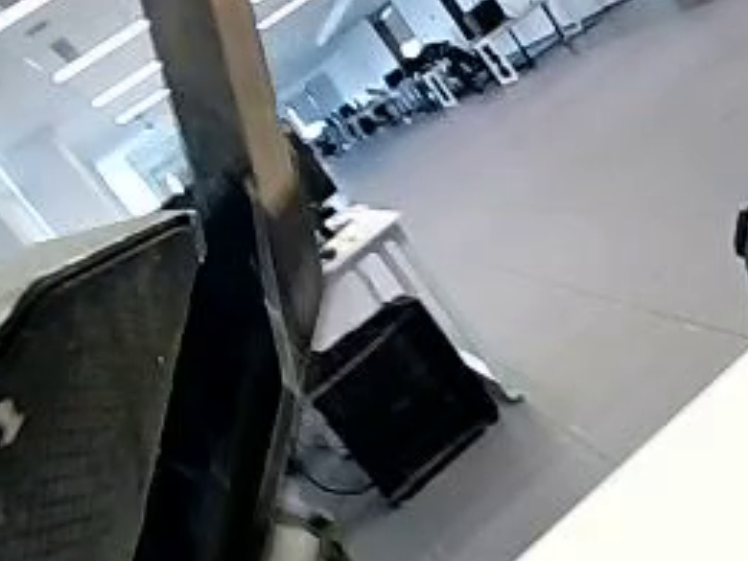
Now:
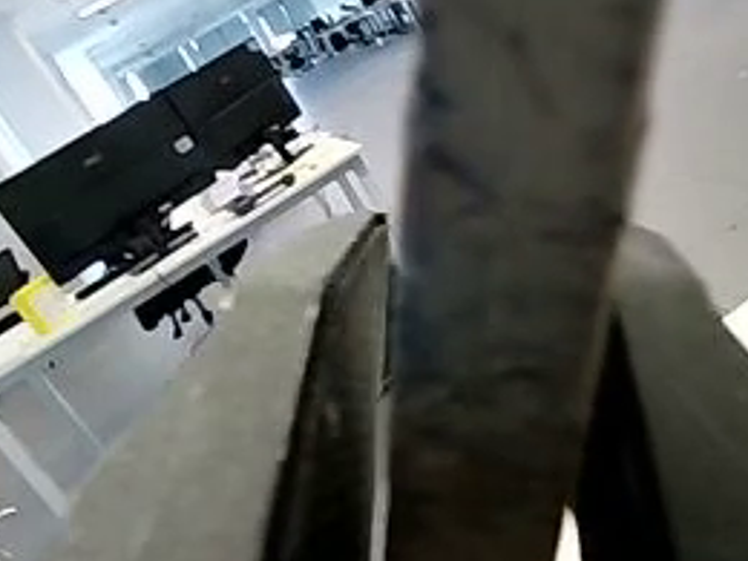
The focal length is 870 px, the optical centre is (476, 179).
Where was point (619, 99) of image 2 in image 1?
moved
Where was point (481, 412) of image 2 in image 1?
moved
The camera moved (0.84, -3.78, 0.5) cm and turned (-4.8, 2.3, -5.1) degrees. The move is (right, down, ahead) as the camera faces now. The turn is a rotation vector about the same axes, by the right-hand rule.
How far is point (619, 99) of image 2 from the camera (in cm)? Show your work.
Same point in image 1: it moved, so can't triangulate
Estimated depth ≈ 6.1 cm
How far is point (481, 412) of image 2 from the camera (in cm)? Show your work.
Same point in image 1: it moved, so can't triangulate
Estimated depth ≈ 6.7 cm
